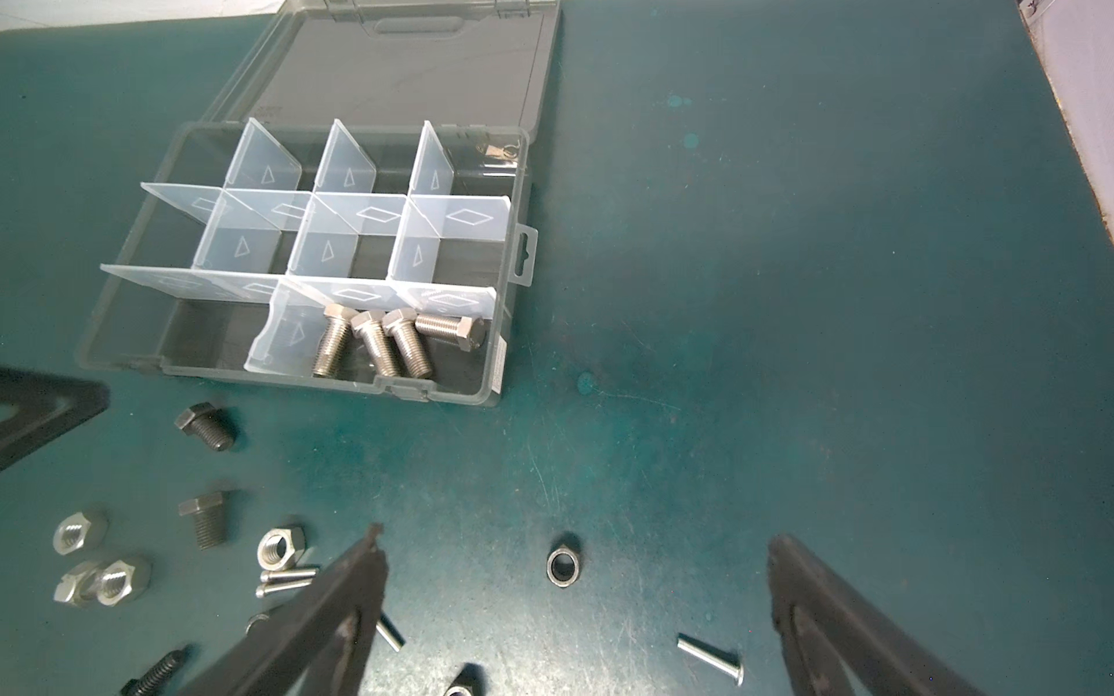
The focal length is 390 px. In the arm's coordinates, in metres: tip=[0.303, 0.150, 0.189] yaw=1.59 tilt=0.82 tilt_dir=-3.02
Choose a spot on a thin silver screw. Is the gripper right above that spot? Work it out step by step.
Thin silver screw: at (733, 670)
Spot straight below the gripper: (599, 512)
Gap right in the picture: about 0.076 m
Gap up in the picture: about -0.081 m
Picture right, in the arm's axes = (cos(yaw), sin(yaw)) = (cos(1.59), sin(1.59)) = (-0.019, 1.000)
Picture up, in the arm's axes = (-sin(yaw), cos(yaw)) = (-1.000, -0.019)
Move = gap right * picture right + gap up * picture up = 0.076 * (-0.019, 1.000) + (-0.081) * (-1.000, -0.019) = (0.080, 0.078) m
Target = tip + move = (0.303, 0.150) + (0.080, 0.078) = (0.383, 0.228) m
Distance to move = sqrt(0.080^2 + 0.078^2) = 0.112 m
Lined up (within 0.02 m)? 0.112 >= 0.02, so no
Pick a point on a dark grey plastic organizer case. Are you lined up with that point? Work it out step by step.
Dark grey plastic organizer case: at (319, 199)
Spot straight below the gripper: (599, 512)
Gap right in the picture: about -0.198 m
Gap up in the picture: about 0.205 m
Picture right, in the arm's axes = (cos(yaw), sin(yaw)) = (cos(1.59), sin(1.59)) = (-0.019, 1.000)
Picture up, in the arm's axes = (-sin(yaw), cos(yaw)) = (-1.000, -0.019)
Move = gap right * picture right + gap up * picture up = -0.198 * (-0.019, 1.000) + 0.205 * (-1.000, -0.019) = (-0.201, -0.202) m
Target = tip + move = (0.303, 0.150) + (-0.201, -0.202) = (0.102, -0.052) m
Distance to move = sqrt((-0.201)^2 + (-0.202)^2) = 0.285 m
Lined up (within 0.02 m)? 0.285 >= 0.02, so no
